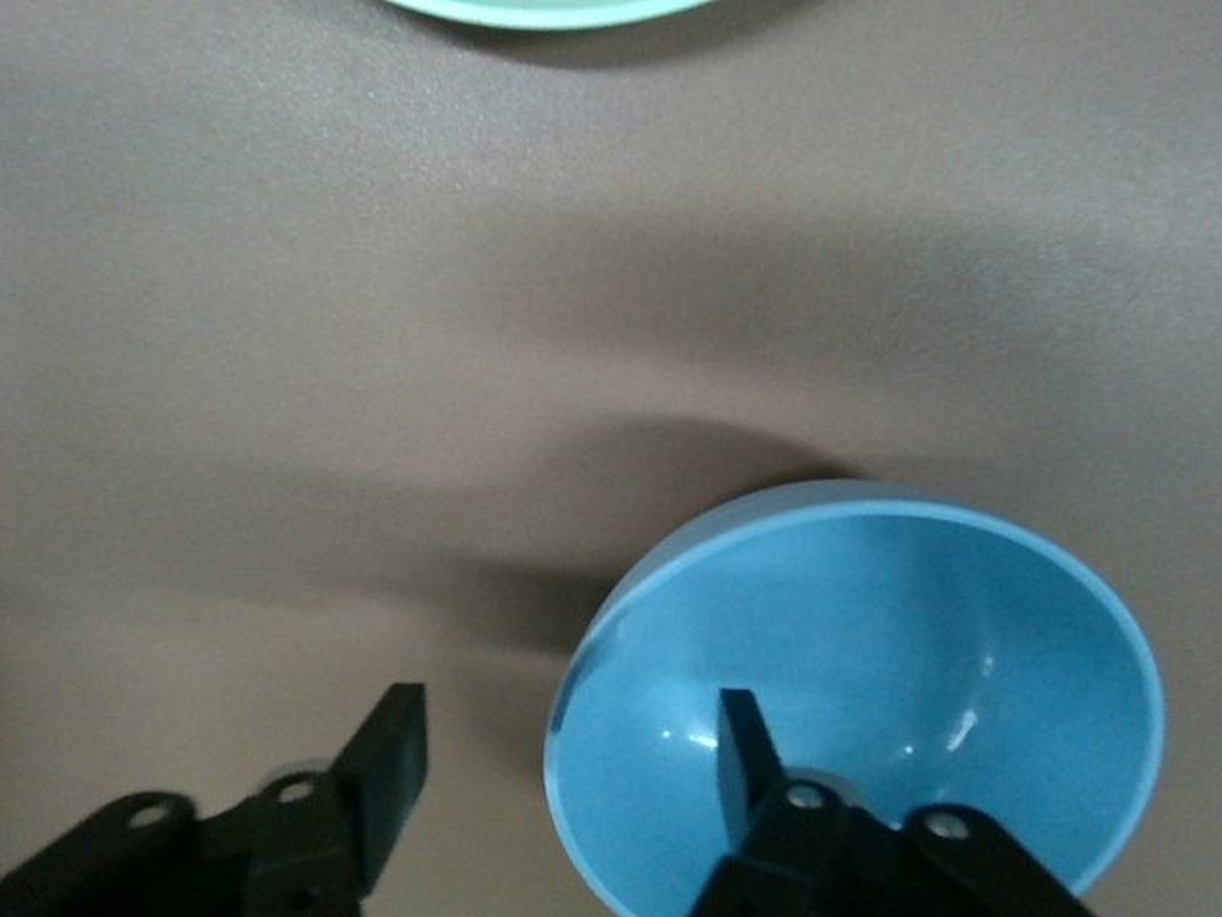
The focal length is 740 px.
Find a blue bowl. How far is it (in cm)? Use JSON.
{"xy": [927, 654], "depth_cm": 20.3}
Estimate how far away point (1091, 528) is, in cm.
20.0
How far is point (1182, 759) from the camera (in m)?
0.226
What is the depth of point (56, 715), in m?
0.232
